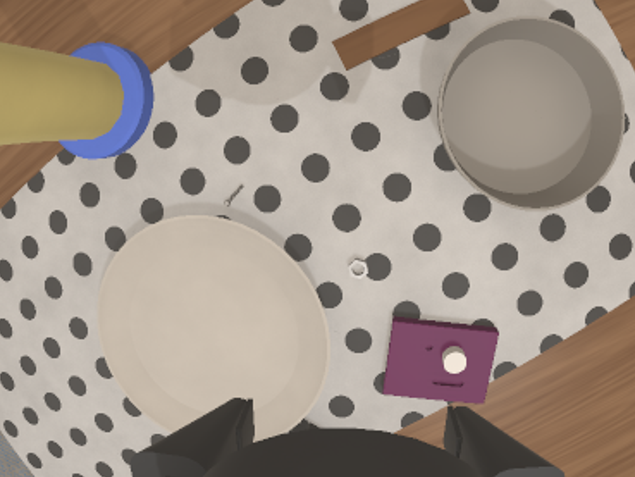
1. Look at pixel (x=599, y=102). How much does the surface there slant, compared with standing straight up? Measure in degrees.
9°.
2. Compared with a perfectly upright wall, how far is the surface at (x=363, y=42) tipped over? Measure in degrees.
90°.
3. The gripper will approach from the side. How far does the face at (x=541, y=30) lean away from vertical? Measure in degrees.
6°.
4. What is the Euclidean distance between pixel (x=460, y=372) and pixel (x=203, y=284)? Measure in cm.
20.5 cm.
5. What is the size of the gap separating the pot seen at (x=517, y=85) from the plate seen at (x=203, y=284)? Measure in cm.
12.7 cm.
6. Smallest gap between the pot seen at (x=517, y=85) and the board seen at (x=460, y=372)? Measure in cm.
9.7 cm.
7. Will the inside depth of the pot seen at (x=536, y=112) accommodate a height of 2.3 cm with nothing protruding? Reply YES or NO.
YES.
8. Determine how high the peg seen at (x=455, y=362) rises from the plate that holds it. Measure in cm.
1.1 cm.
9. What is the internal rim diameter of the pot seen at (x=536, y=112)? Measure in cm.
11.9 cm.
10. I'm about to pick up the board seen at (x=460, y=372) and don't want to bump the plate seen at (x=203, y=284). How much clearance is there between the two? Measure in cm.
4.2 cm.
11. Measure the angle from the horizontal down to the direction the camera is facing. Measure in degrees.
77°.
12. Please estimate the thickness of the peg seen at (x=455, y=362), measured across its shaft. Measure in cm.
1.7 cm.
